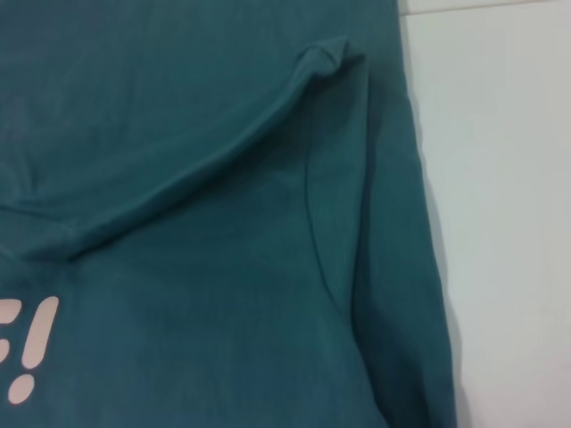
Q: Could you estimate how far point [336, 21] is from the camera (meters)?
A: 0.320 m
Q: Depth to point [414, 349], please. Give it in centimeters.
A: 21.5 cm
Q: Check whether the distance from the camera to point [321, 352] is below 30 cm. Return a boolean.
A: true
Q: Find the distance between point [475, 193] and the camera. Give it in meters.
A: 0.247 m
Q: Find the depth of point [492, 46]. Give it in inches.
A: 11.2 in
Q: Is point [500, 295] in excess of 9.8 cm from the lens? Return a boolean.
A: true
